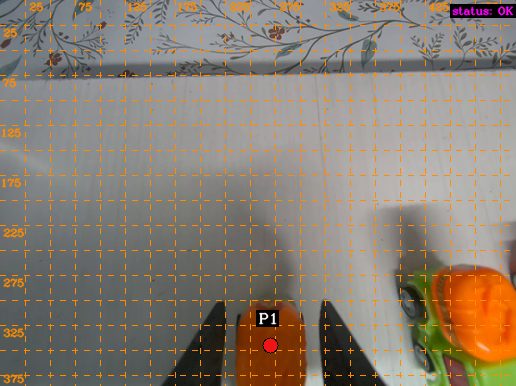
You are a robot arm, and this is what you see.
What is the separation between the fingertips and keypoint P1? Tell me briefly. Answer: Close to 0.014 metres.
